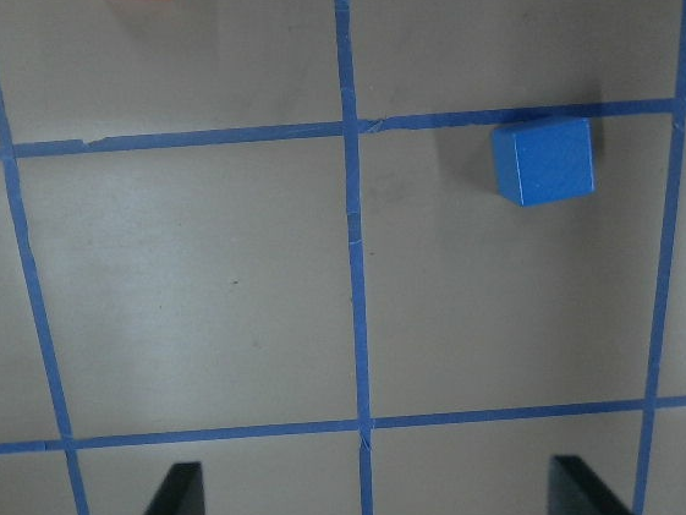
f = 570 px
How far from the camera would you say the spot at pixel (625, 206) is?
429mm

Not the pixel distance, the real one: how far is the spot at pixel (261, 503) from the spot at pixel (81, 372)?
186mm

What's the camera's distance to the spot at pixel (420, 179)?
417mm

am i right that the spot at pixel (261, 503) is further from camera than the spot at pixel (420, 177)
True or false?
True

How far does the camera sit from the spot at pixel (312, 193)?
417mm

